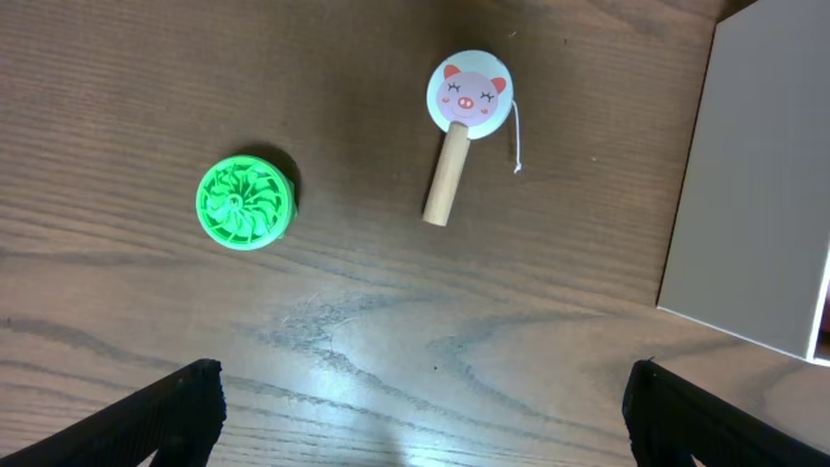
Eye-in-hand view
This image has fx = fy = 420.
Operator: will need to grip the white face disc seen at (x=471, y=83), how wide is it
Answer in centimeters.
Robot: 4.9 centimeters.
